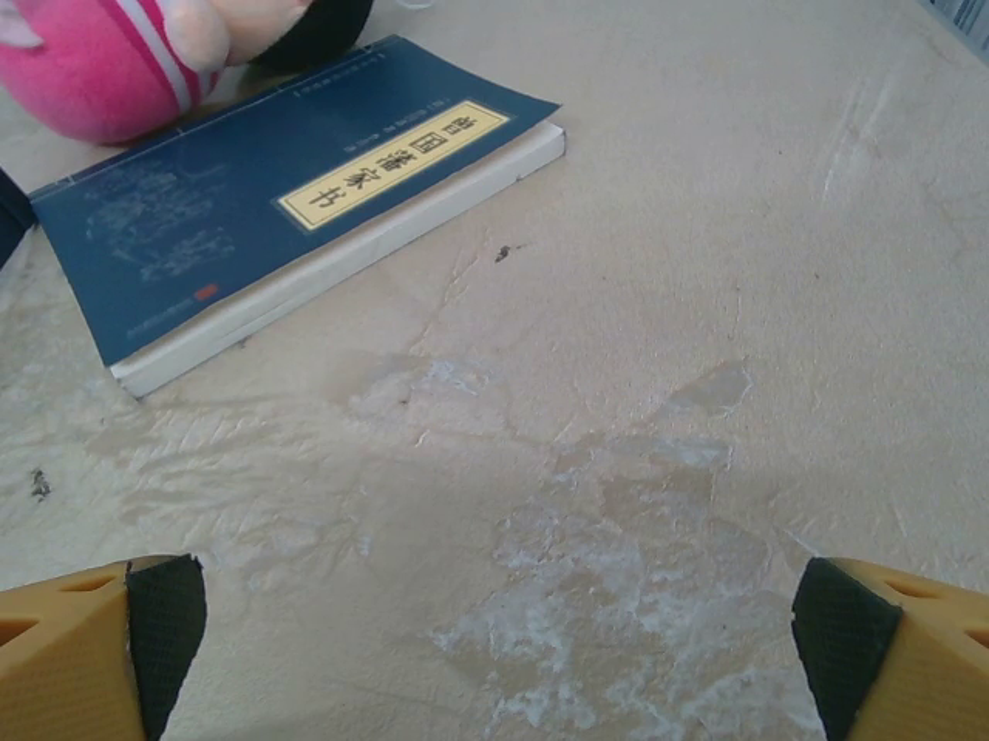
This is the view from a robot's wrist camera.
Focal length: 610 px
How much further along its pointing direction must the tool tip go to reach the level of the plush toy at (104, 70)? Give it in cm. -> 17.6 centimetres
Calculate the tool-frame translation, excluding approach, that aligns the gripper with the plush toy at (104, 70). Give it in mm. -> Left: 145 millimetres, up: 75 millimetres
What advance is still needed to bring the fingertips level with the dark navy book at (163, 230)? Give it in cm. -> 15.3 centimetres
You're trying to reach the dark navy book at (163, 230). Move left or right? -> Left
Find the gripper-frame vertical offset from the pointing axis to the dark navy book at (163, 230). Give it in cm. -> Up: 2.2 centimetres
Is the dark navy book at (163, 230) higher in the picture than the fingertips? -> Yes
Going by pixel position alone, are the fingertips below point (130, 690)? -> No
